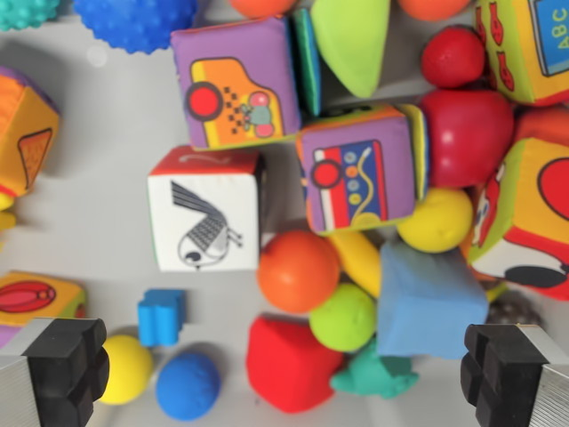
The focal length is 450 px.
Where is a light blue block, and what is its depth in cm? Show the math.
Position in the image: (431, 298)
Opposite edges: (381, 297), (487, 303)
Size in pixels = sqrt((487 - 381)^2 + (303 - 297)^2) = 106 px
Actual size ≈ 8.1 cm
Depth = focal length * actual size / size in pixels = 450 * 8.1 / 106 = 34.4 cm
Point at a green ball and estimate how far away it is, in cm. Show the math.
Position in the image: (342, 324)
Opposite edges: (322, 344), (369, 298)
Size in pixels = sqrt((369 - 322)^2 + (344 - 298)^2) = 66 px
Actual size ≈ 5.9 cm
Depth = focal length * actual size / size in pixels = 450 * 5.9 / 66 = 40.2 cm
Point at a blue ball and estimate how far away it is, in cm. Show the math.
Position in the image: (188, 384)
Opposite edges: (156, 386), (220, 386)
Size in pixels = 220 - 156 = 64 px
Actual size ≈ 5.8 cm
Depth = focal length * actual size / size in pixels = 450 * 5.8 / 64 = 40.8 cm
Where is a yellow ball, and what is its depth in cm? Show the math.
Position in the image: (439, 224)
Opposite edges: (415, 248), (465, 194)
Size in pixels = sqrt((465 - 415)^2 + (248 - 194)^2) = 74 px
Actual size ≈ 5.9 cm
Depth = focal length * actual size / size in pixels = 450 * 5.9 / 74 = 35.9 cm
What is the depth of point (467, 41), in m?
0.328
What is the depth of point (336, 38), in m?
0.295
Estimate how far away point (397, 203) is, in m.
0.330
